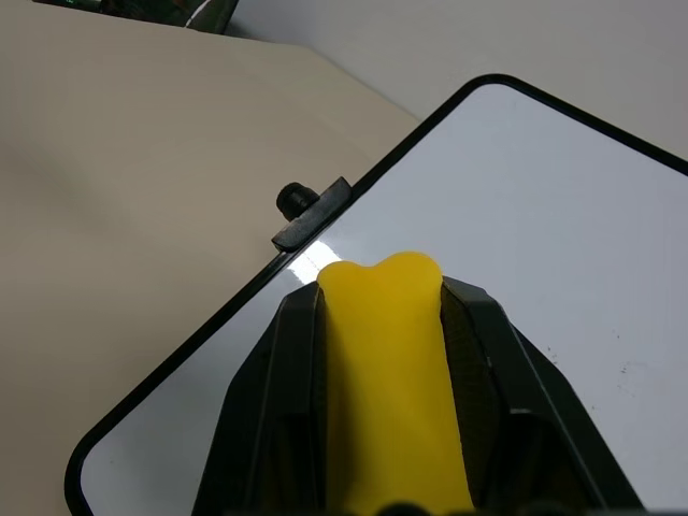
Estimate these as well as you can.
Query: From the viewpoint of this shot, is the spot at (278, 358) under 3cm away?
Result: no
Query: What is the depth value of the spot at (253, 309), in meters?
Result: 0.142m
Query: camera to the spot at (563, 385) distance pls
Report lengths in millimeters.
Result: 66mm
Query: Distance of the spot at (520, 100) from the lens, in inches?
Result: 6.2in
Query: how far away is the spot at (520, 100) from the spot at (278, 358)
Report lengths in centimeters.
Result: 14.0cm
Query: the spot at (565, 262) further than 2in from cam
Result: yes
